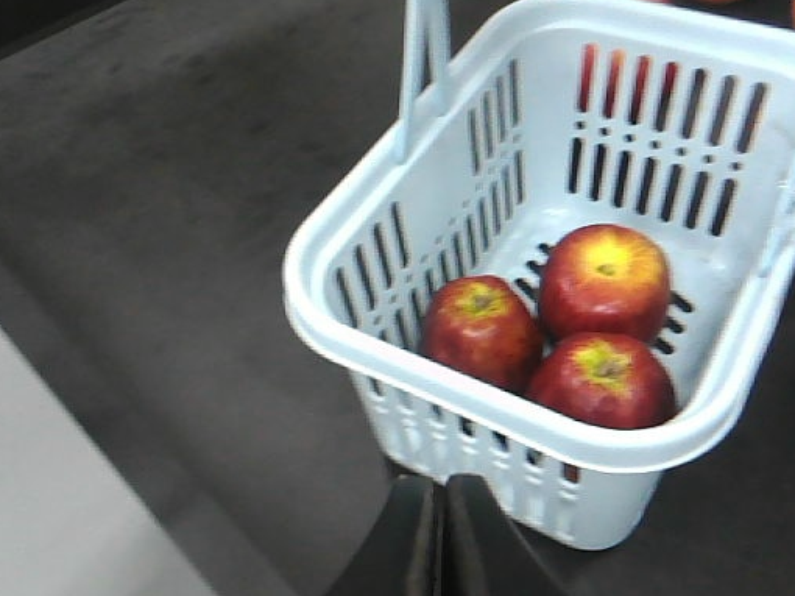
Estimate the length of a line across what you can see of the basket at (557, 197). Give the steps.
Real size ≈ 18.9 cm
Edge pixels: (397, 122), (782, 304)
Size in the image = sqrt((782 - 397)^2 + (304 - 122)^2) = 426 px
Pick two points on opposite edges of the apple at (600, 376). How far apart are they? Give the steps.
Real size ≈ 6.2 cm
Edge pixels: (547, 359), (674, 401)
Size in the image = sqrt((674 - 547)^2 + (401 - 359)^2) = 134 px
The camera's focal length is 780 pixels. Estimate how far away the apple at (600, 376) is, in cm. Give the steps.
Depth = focal length * real size / size in the image = 780 * 6.2 / 134 = 36.1 cm
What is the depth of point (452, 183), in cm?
42.9
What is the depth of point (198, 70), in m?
0.69
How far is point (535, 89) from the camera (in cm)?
46.3
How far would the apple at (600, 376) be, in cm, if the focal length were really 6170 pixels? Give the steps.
Depth = focal length * real size / size in the image = 6170 * 6.2 / 134 = 285.5 cm
